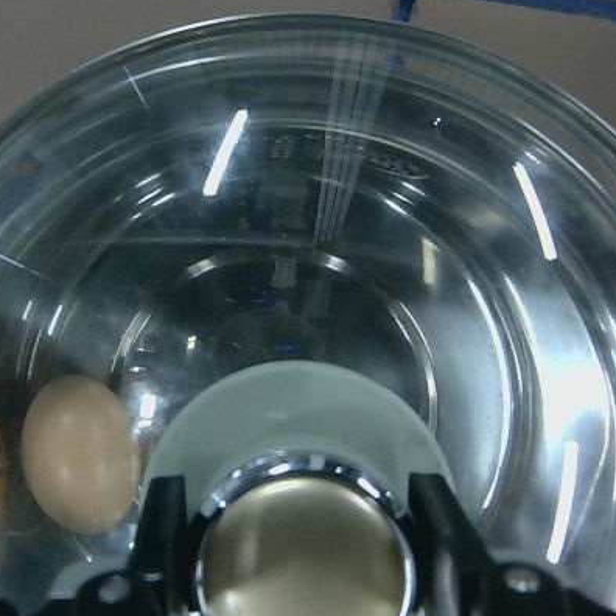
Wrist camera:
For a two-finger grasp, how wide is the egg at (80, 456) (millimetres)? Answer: about 37 mm
